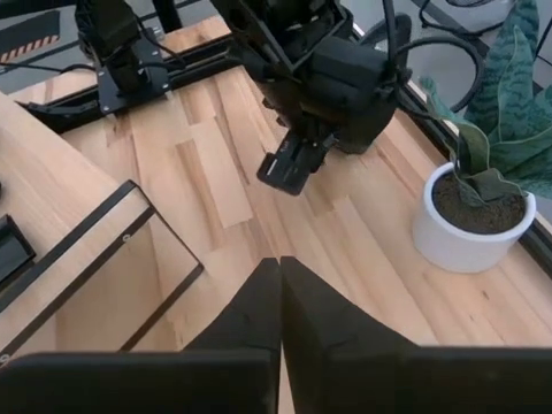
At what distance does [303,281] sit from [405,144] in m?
0.462

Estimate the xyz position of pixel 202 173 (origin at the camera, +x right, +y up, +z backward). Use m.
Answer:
(-0.105, 0.048, -0.527)

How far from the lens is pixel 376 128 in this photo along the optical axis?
1.042 ft

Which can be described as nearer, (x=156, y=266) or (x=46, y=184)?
(x=46, y=184)

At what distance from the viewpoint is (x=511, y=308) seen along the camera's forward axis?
380 mm

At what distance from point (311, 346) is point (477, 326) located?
0.367 m

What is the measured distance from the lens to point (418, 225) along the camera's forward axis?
40.8 centimetres

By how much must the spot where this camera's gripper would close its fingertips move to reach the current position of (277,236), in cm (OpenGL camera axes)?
(0.0, -1.6, -34.7)

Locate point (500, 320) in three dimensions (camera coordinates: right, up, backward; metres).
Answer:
(0.215, -0.109, -0.375)

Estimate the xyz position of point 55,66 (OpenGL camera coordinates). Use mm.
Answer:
(-1369, 878, -2201)

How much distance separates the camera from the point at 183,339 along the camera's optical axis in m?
0.399

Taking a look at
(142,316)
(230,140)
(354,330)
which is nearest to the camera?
(354,330)

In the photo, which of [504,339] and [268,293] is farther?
[504,339]

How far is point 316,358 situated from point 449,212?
33.9cm

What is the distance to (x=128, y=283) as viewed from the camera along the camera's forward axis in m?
0.445

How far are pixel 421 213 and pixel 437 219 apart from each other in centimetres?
2.8

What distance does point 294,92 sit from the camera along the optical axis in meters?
0.311

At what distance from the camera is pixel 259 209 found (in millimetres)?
480

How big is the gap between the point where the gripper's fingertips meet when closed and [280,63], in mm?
218

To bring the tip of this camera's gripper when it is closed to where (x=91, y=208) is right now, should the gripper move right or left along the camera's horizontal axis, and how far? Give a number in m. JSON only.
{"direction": "left", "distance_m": 0.170}

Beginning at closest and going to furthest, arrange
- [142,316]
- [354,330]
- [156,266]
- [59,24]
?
[354,330]
[142,316]
[156,266]
[59,24]

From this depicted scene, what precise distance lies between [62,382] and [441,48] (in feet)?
7.152

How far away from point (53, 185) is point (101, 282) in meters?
0.154

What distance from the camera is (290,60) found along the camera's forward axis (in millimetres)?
286

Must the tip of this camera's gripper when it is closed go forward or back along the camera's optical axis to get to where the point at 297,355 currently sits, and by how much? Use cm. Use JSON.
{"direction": "back", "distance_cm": 2.7}

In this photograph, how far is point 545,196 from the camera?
0.272m

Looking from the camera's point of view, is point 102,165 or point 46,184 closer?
point 46,184
